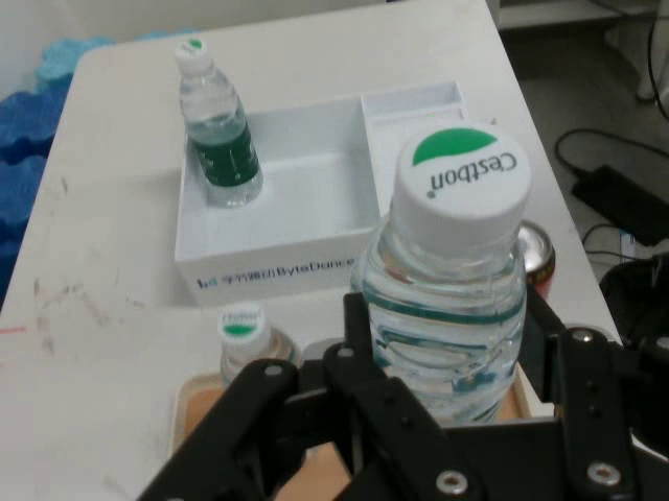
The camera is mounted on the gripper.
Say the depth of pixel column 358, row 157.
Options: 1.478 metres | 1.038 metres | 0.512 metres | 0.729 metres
0.729 metres
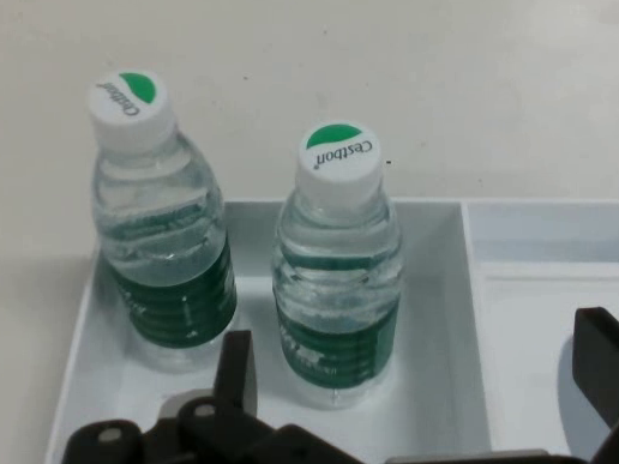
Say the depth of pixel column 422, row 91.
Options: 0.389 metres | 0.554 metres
0.554 metres
